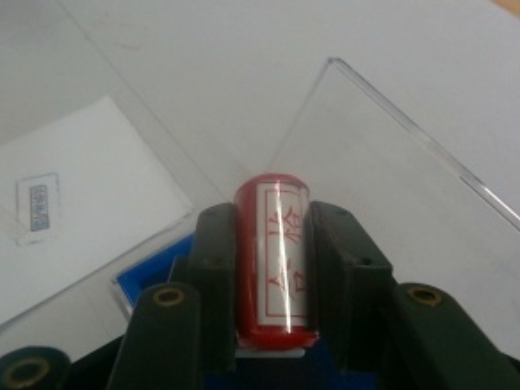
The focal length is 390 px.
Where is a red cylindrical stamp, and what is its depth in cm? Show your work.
Position in the image: (271, 200)
Edge pixels: (274, 175), (277, 349)
Apparent span = √((277 − 274)² + (349 − 175)²) = 174 px
True span ≈ 4.3 cm
Distance = focal length × true span ÷ apparent span = 390 × 4.3 ÷ 174 = 9.6 cm
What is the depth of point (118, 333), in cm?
18.8
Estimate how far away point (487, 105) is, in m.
0.27
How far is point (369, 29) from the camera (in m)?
0.31
